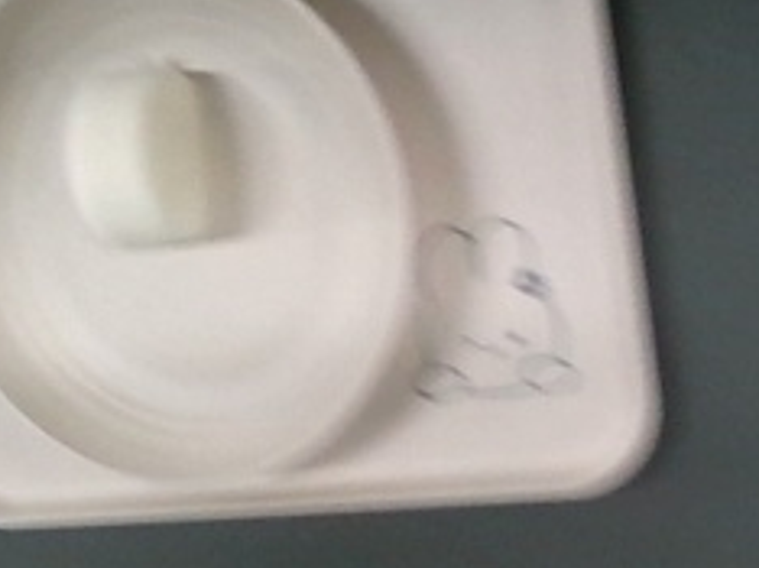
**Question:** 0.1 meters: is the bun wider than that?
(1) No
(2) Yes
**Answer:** (1) No

